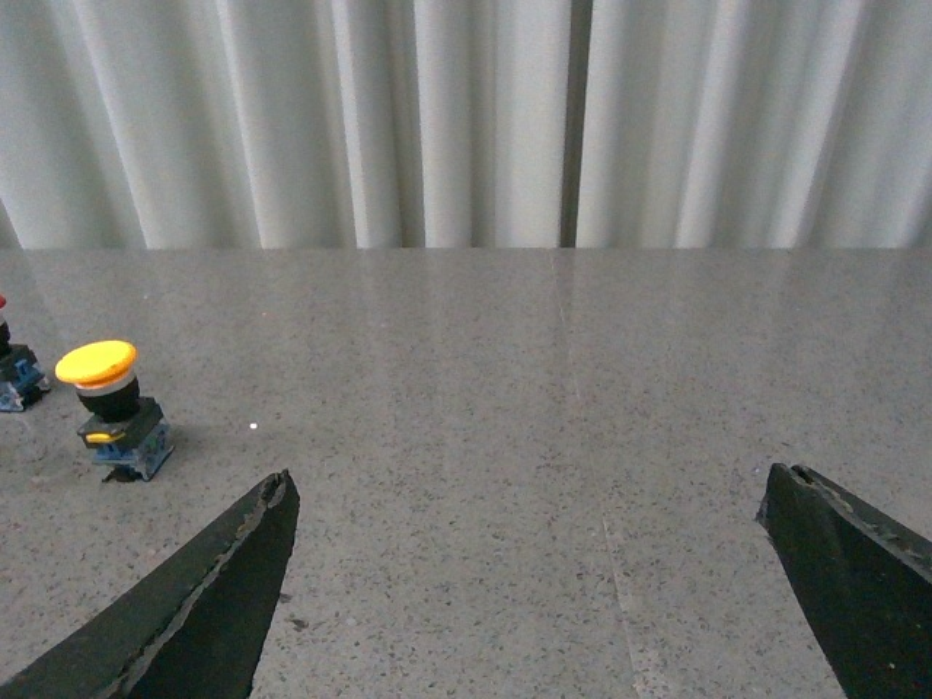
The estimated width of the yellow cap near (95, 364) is 36 mm.
